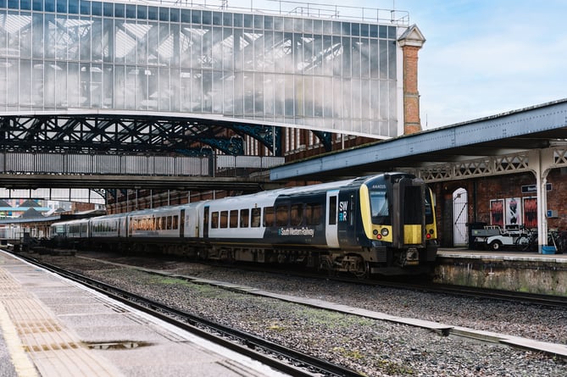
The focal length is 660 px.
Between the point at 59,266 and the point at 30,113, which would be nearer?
the point at 59,266

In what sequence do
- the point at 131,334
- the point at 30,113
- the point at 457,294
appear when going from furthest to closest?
the point at 30,113
the point at 457,294
the point at 131,334

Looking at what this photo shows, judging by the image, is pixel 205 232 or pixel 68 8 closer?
pixel 205 232

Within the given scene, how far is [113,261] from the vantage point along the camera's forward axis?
123ft

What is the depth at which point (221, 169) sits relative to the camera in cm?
4347

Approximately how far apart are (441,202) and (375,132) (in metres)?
8.42

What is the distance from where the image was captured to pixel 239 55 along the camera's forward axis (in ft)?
140

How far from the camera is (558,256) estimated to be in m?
21.4

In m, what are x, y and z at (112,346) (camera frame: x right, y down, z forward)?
(-2.31, 2.12, 8.89)

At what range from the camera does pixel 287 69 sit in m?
43.1

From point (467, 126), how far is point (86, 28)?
26878 millimetres

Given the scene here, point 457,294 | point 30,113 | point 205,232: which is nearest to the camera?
point 457,294

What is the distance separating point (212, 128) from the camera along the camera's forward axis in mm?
55031

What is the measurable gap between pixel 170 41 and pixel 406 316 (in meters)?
32.4

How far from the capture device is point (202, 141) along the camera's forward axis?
55688 mm

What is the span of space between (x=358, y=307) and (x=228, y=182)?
86.5 ft

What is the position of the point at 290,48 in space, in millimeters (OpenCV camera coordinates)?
(445, -9187, 43344)

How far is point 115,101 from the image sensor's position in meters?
40.7

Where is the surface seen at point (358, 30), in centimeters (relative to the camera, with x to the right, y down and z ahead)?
(502, -1061, 4441)

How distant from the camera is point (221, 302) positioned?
616 inches

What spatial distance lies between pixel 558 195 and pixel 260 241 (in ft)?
47.0

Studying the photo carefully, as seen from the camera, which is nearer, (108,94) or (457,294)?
(457,294)

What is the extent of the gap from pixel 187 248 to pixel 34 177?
10160mm
